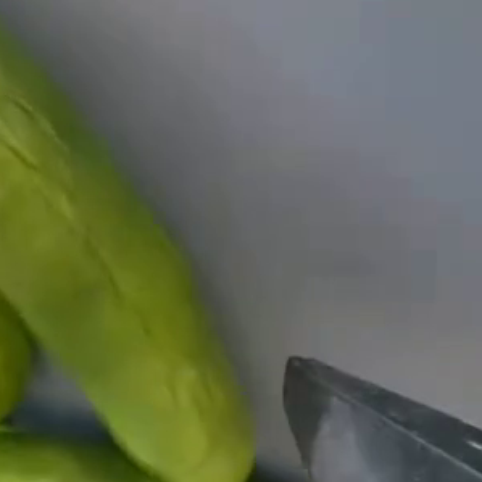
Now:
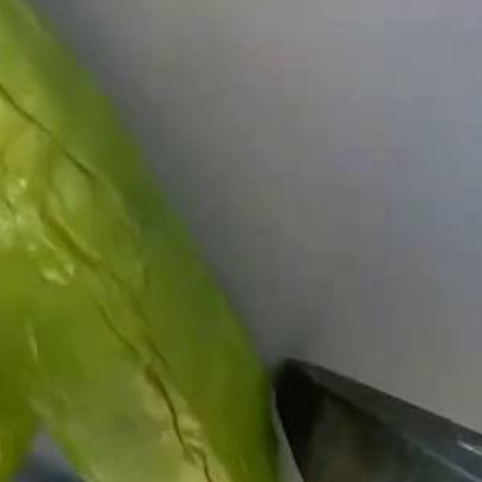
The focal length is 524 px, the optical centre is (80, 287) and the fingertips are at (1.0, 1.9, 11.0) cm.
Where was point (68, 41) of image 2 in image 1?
[4, 25]
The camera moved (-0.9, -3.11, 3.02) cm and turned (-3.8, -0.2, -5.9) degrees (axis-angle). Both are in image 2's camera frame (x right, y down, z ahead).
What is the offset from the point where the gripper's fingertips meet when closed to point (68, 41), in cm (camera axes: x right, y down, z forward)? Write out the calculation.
In image 1: (4, 25)
Lens distortion: small
Corrected for the turn = (4, 25) rotated by (3.8, 0.2, 5.9) degrees = (33, -27)
Shift in y = -27 - 41 = -68 px
Pixels from centre = -27 - 287 = -314 px
Depth = (focal length * move down - pixels from centre * move ahead) / shift = (524 * (-3.11) - (-314) * 3.02) / (-68) = (-1629.64 - (-948.28)) / (-68) = -681.36 / (-68) = 10.0 cm
Right of the camera = (x - centre x) * depth / focal length = (68 - 80) * 10.0 / 524 = -0.2 cm
Down from the camera = (y - centre y) * depth / focal length = (41 - 287) * 10.0 / 524 = -4.7 cm
Offset = (right, down, depth) - fingertips = (-0.2, -4.7, 10.0) - (1.0, 1.9, 11.0) = (-1.2, -6.6, -1.0) cm
Would closing now pinch that exact spot? no
